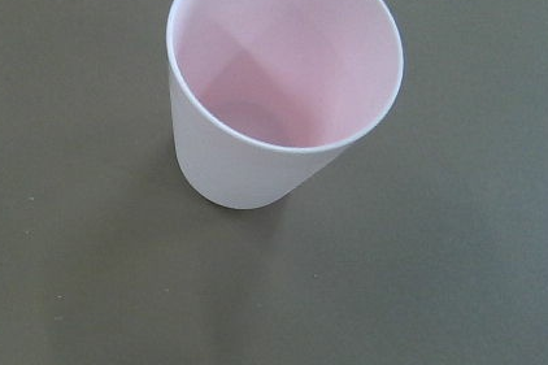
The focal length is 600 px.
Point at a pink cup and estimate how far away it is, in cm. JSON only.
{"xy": [286, 52], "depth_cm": 24.3}
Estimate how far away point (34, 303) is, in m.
0.241
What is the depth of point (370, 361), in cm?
25.1
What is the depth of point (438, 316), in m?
0.259
